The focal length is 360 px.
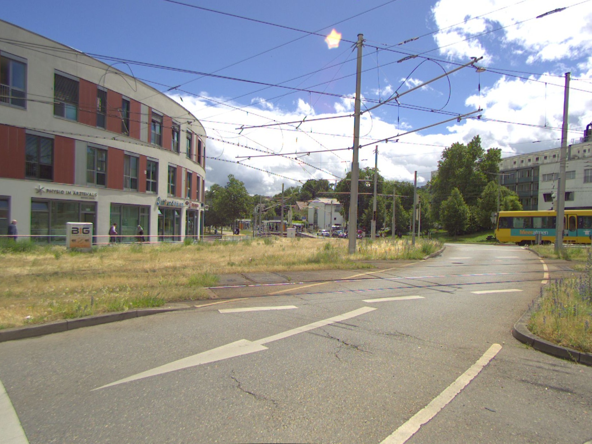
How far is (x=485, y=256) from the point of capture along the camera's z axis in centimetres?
1788

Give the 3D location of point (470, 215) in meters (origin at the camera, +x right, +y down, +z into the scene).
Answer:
(33.32, -1.21, 71.81)

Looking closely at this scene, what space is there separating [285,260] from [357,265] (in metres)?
2.76

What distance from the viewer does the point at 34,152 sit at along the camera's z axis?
850 inches

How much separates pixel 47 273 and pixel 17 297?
3848 millimetres

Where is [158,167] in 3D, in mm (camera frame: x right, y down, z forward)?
(-12055, -4529, 31237)

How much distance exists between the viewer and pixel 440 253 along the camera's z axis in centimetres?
1931

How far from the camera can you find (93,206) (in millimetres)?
25057

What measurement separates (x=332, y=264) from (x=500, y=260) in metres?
8.17

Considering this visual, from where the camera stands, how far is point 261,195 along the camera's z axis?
64.2 metres

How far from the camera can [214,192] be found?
54.4 meters

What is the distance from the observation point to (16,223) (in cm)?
2067

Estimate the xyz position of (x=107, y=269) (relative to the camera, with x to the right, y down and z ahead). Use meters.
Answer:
(-6.02, 1.47, 11.27)

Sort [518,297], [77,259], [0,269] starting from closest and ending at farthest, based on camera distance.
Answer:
1. [518,297]
2. [0,269]
3. [77,259]

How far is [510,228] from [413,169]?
76.8ft

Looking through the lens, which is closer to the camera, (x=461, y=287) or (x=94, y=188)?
(x=461, y=287)

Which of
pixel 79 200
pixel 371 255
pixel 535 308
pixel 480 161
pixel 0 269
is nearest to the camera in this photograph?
pixel 535 308

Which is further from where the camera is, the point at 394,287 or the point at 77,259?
the point at 77,259

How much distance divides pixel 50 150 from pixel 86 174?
267 cm

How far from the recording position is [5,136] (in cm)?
2013

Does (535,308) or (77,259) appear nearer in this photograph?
(535,308)

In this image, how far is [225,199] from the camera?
156 ft

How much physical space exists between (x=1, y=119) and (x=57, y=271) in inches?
600
